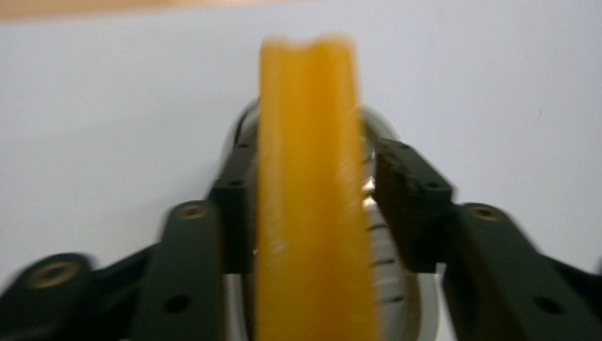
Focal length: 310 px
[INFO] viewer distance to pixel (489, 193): 21.6 cm
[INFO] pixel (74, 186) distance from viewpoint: 16.1 cm
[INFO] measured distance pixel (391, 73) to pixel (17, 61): 23.4 cm
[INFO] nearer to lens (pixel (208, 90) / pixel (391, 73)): pixel (208, 90)
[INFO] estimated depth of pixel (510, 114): 24.4 cm
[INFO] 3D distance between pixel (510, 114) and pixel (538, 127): 2.7 cm
